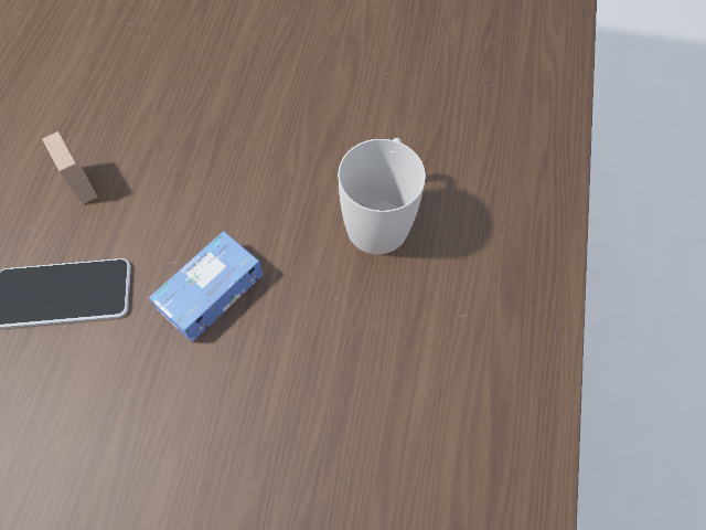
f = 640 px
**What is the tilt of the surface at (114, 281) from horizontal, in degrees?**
roughly 0°

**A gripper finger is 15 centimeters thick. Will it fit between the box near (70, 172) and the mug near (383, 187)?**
yes

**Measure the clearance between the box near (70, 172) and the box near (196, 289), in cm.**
roughly 17 centimeters

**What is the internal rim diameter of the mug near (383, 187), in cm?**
roughly 9 centimeters

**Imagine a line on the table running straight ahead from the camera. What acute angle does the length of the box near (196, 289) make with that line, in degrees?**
roughly 41°

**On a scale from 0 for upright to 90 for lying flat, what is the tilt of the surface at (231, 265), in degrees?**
roughly 90°

